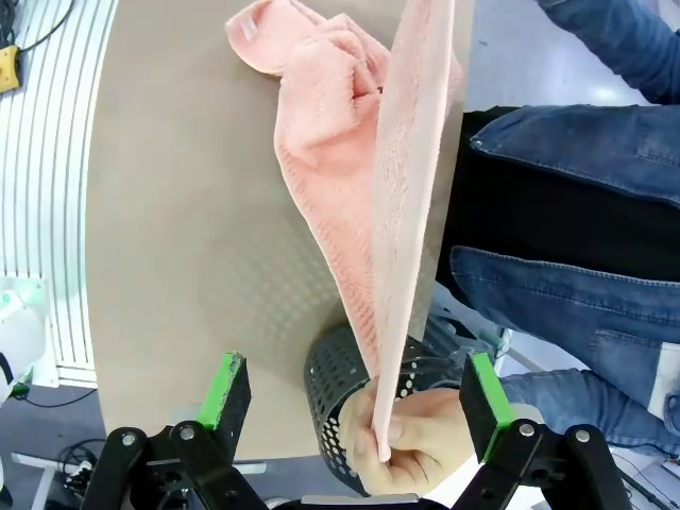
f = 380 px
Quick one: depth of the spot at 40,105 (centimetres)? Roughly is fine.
51
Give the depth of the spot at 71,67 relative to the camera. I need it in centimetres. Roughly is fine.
51
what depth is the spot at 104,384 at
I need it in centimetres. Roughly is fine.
54
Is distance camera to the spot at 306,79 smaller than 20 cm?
no
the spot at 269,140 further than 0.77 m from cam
no
